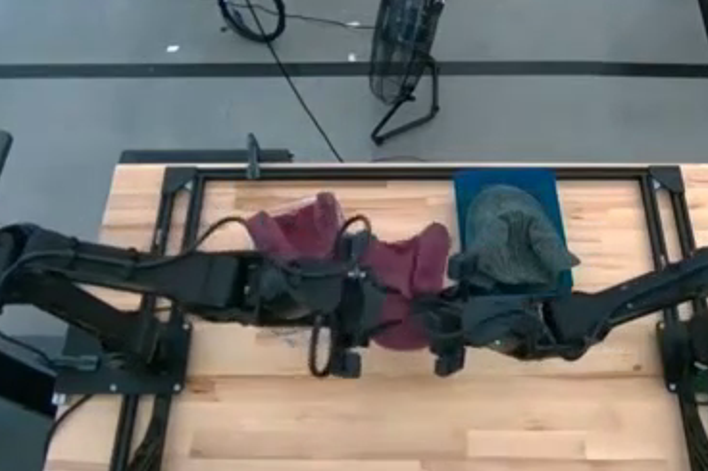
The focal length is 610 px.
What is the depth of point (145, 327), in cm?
90.2
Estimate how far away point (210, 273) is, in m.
0.675
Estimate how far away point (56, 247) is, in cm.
65.1
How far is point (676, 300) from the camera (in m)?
0.700
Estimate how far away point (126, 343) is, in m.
0.879
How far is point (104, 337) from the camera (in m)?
0.867
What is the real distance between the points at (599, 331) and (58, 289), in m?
0.673
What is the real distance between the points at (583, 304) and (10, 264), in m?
0.668
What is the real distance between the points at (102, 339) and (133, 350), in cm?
4.5
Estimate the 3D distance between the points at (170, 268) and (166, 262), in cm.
0.8
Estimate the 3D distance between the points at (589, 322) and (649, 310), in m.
0.071
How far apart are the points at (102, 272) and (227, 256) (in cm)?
12.9
